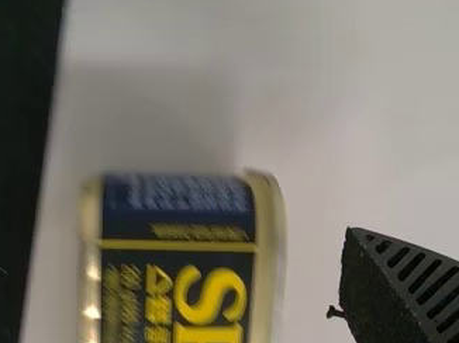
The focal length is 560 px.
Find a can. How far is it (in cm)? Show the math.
Pixel: (183, 250)
Edge pixels: (81, 339), (277, 341)
Size in pixels = sqrt((277 - 81)^2 + (341 - 339)^2) = 196 px
Actual size ≈ 4.7 cm
Distance from the camera = focal length * actual size / size in pixels = 560 * 4.7 / 196 = 13.4 cm
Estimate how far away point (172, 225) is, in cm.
12.6
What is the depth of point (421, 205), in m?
0.197
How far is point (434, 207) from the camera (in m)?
0.198
